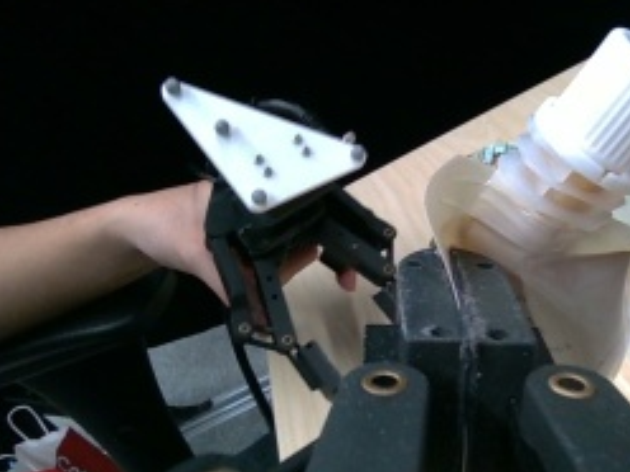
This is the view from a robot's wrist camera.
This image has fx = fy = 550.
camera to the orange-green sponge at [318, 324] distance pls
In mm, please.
There isn't an orange-green sponge in this view.
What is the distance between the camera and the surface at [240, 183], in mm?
around 272 mm
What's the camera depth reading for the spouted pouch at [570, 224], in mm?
around 99 mm
